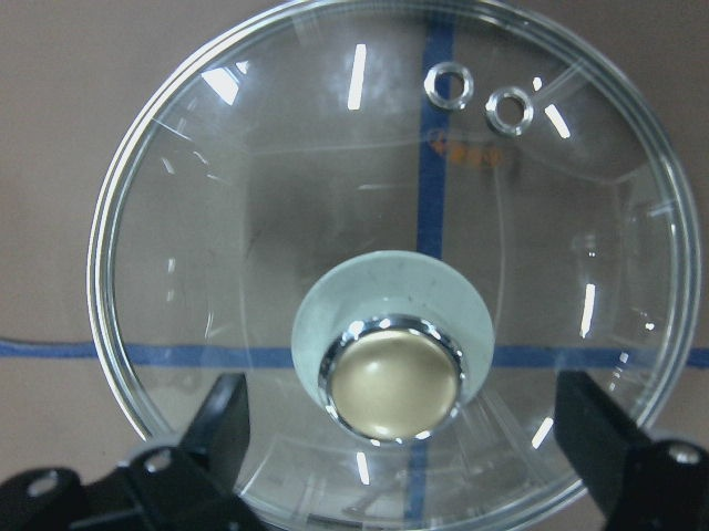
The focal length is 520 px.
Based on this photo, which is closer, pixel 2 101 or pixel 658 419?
pixel 2 101

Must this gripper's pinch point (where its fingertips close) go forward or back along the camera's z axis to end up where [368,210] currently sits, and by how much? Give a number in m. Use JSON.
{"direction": "forward", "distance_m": 0.037}

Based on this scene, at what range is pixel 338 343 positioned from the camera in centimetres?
15.2

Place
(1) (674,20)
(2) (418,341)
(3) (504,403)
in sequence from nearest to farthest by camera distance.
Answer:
1. (2) (418,341)
2. (1) (674,20)
3. (3) (504,403)

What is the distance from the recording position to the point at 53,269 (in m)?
0.20

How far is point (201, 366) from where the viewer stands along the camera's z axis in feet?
0.71

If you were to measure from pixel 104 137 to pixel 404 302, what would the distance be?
4.94 inches

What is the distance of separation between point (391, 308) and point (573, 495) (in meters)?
0.14

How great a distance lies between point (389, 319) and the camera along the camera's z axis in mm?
151

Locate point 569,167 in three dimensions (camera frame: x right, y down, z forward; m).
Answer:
(0.076, -0.035, 0.191)

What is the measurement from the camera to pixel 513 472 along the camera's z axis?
0.763 feet

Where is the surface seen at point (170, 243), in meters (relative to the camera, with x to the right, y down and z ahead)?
(-0.075, -0.008, 0.201)

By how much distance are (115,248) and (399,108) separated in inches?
4.75

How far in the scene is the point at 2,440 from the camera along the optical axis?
0.23 metres

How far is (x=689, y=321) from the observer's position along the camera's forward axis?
204 millimetres

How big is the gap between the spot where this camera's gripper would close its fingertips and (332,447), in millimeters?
86

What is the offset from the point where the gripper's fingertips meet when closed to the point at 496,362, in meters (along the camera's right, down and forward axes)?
(0.044, 0.002, 0.056)

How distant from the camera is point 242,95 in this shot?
18.4 cm

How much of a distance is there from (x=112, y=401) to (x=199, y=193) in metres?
0.10

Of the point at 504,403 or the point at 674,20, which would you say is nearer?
the point at 674,20

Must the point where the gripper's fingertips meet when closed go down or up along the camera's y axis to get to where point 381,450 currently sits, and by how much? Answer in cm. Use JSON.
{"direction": "down", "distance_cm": 4.4}

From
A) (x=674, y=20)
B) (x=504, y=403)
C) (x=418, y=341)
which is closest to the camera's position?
(x=418, y=341)

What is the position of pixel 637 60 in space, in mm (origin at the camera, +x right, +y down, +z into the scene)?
(95, -71, 179)

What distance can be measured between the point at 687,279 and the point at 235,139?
0.589ft

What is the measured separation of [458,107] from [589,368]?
12.1 centimetres

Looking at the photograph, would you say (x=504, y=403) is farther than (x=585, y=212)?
Yes

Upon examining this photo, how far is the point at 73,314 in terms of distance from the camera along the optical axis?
0.691 feet
